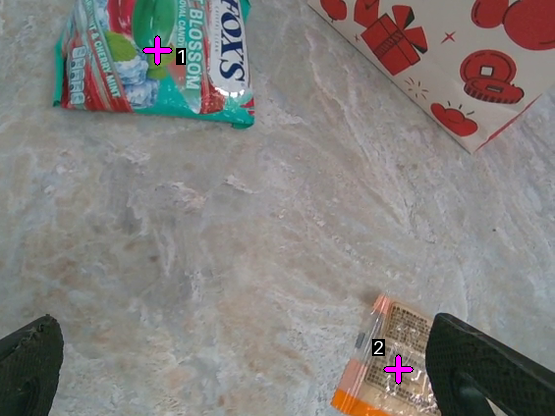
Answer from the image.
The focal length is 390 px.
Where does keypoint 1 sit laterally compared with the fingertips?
61 mm to the left
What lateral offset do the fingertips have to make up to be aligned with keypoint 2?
95 mm to the right
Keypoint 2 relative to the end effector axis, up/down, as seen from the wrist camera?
124 mm down
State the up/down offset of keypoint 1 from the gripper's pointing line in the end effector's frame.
44 mm up
